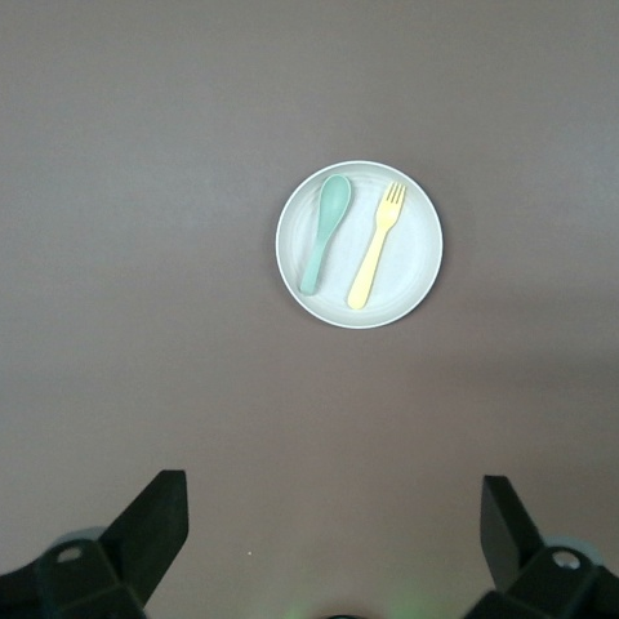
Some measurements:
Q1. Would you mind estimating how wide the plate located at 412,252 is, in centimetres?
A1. Around 20.0 centimetres across.

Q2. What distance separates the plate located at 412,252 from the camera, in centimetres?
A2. Roughly 61.8 centimetres from the viewpoint.

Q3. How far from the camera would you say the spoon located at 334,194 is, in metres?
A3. 0.596 metres, roughly.

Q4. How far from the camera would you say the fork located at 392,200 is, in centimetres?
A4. The fork located at 392,200 sits about 60.4 centimetres away.

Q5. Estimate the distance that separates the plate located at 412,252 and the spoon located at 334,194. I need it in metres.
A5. They're about 0.117 metres apart.

